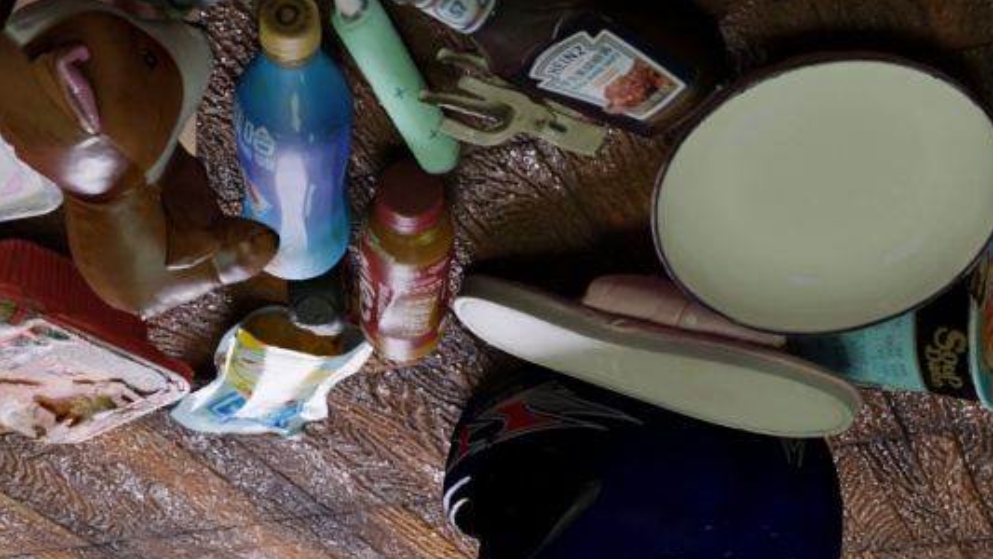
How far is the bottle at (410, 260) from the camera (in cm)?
104.8
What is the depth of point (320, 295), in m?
1.060
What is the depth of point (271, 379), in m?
1.219
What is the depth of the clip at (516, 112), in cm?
91.6
